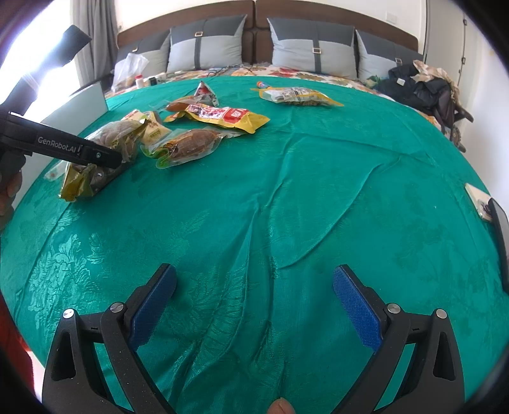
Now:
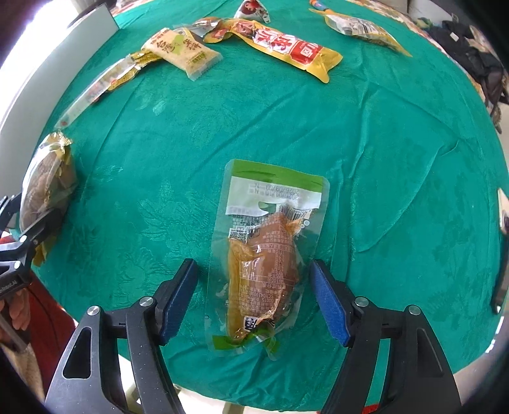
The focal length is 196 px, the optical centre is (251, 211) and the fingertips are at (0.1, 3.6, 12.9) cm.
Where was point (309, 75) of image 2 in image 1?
[238, 132]
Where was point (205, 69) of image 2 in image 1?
[159, 142]
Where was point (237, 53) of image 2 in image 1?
[185, 128]
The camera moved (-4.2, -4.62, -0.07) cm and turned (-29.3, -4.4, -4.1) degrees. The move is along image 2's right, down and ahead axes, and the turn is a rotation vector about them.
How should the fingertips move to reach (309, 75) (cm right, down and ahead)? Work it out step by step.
Same point in image 1: (238, 132)
Lens distortion: too large to triangulate
Estimated depth ≈ 13.5 cm
Right of the camera ≈ 5.0 cm
Down from the camera ≈ -11.7 cm
From the fingertips = (right, down, depth) − fingertips = (5.0, -11.7, 13.5) − (0.1, 3.6, 12.9) = (4.9, -15.3, 0.6) cm
Would closing now pinch that exact spot? no
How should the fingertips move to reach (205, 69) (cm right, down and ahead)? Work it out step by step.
Same point in image 1: (159, 142)
Lens distortion: too large to triangulate
Estimated depth ≈ 13.8 cm
Right of the camera ≈ -4.1 cm
Down from the camera ≈ -12.6 cm
From the fingertips = (right, down, depth) − fingertips = (-4.1, -12.6, 13.8) − (0.1, 3.6, 12.9) = (-4.2, -16.2, 0.9) cm
Would closing now pinch that exact spot? no
